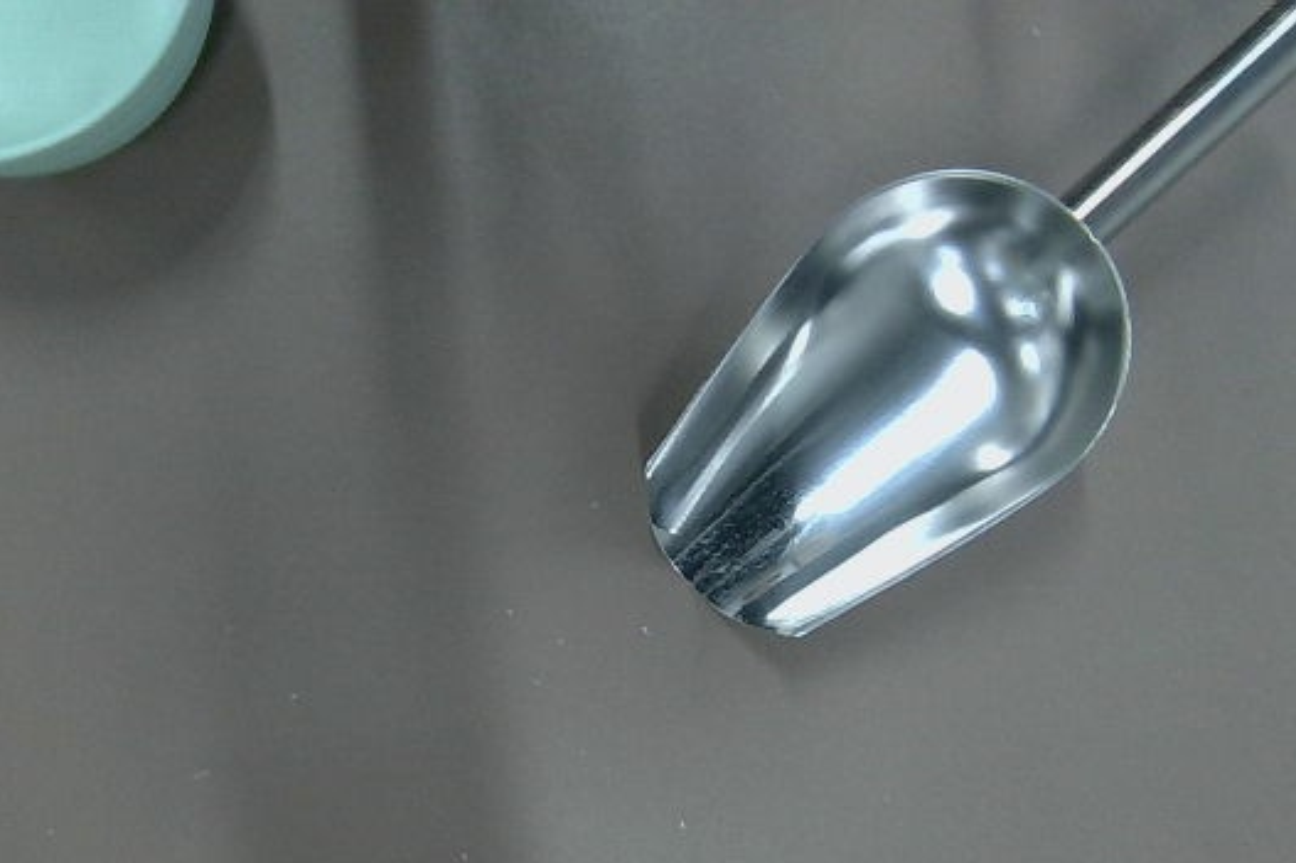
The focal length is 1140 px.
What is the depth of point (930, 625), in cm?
36.2
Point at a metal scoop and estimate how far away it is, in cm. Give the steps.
Location: (896, 406)
Endpoints: (910, 177), (1122, 390)
Size in pixels = sqrt((1122 - 910)^2 + (390 - 177)^2) = 301 px
Real size ≈ 8.4 cm
Depth = focal length * real size / size in pixels = 1140 * 8.4 / 301 = 31.8 cm
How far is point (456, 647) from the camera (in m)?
0.367
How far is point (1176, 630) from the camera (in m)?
0.360
